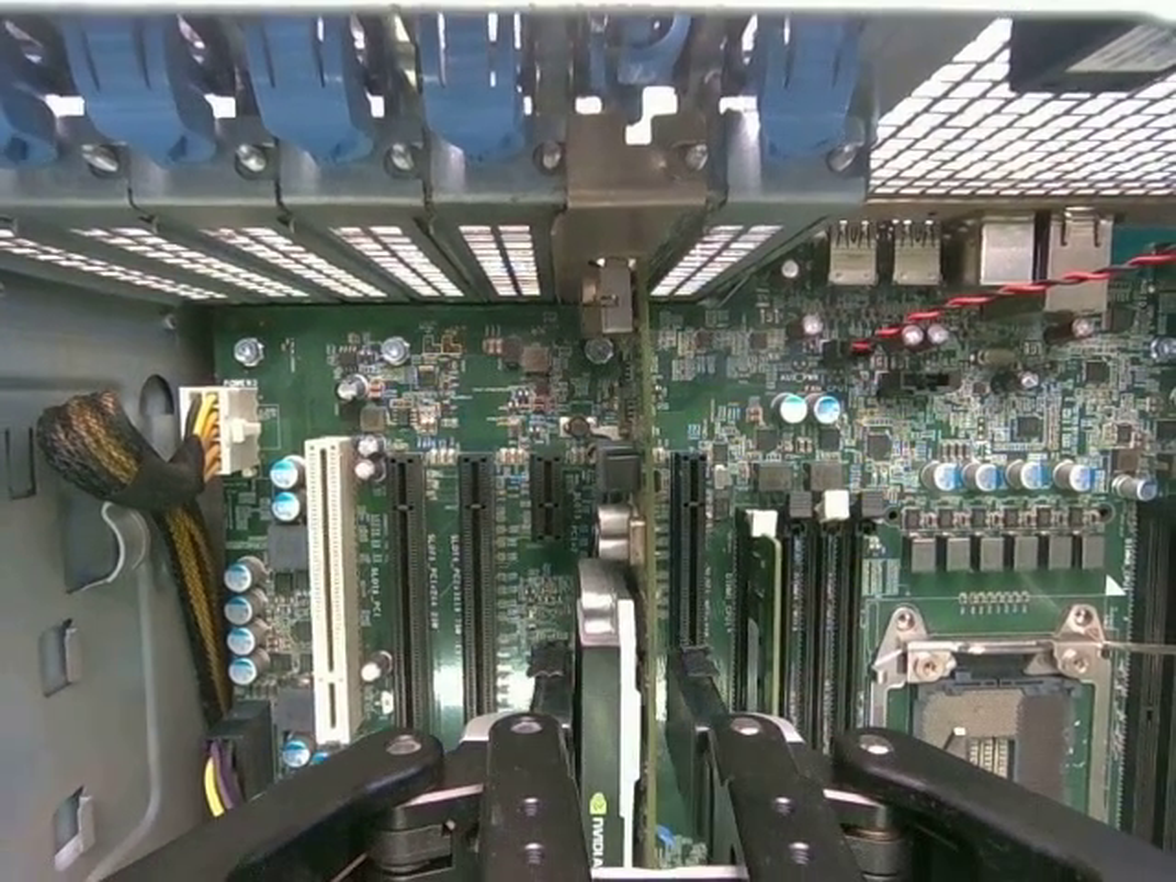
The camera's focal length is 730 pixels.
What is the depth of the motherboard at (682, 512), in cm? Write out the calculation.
Actual size ≈ 27.5 cm
Opposite edges: (225, 483), (1135, 542)
Size in pixels = √((1135 - 225)² + (542 - 483)²) = 912 px
Depth = focal length · actual size / size in pixels = 730 · 27.5 / 912 = 22.0 cm
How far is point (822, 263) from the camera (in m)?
0.202
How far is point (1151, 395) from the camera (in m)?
0.218
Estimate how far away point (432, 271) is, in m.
0.155
